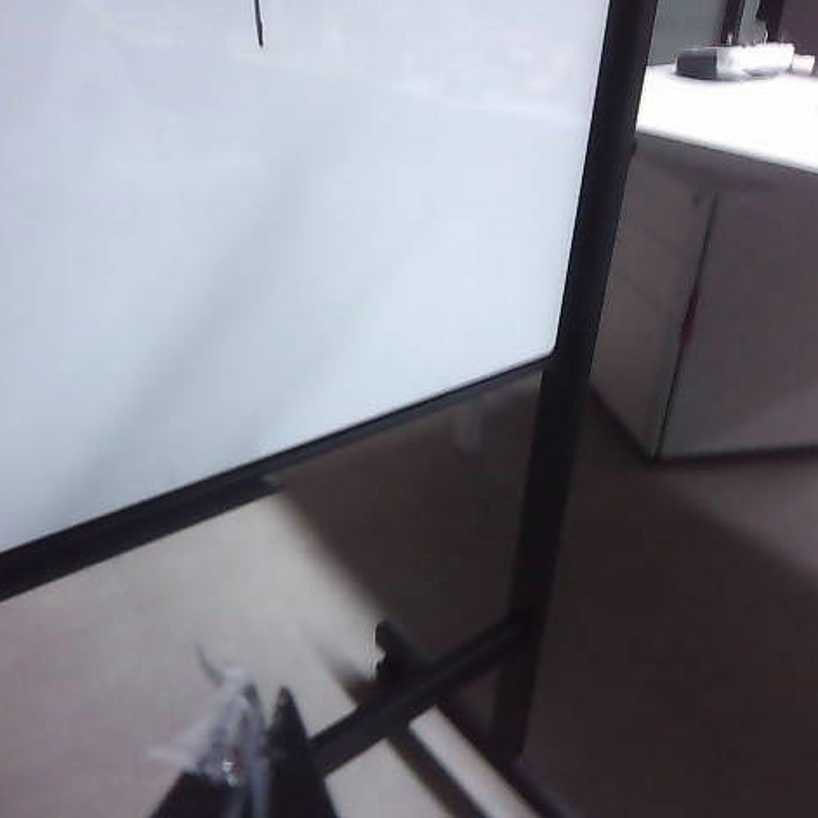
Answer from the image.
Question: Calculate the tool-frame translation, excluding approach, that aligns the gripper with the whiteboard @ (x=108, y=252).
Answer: 12.1 cm left and 5.9 cm down.

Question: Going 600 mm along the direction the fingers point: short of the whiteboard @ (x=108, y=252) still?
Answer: No.

